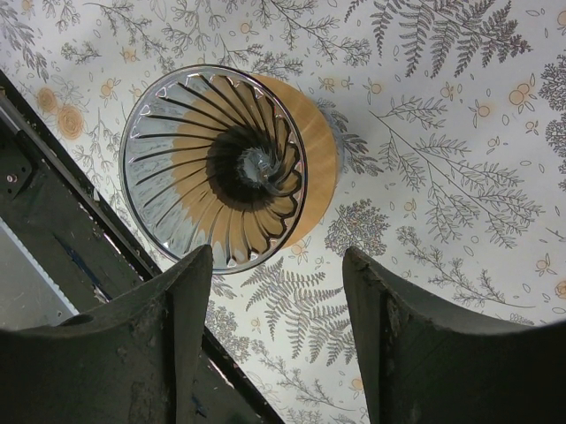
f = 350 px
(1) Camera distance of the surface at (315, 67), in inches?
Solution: 12.2 inches
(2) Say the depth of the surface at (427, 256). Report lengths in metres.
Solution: 0.313 metres
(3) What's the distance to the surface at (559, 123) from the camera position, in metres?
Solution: 0.265 metres
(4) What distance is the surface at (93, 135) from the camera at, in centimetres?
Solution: 39.6 centimetres
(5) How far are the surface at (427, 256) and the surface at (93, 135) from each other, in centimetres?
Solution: 38.1 centimetres
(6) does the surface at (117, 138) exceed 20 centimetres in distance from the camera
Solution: yes
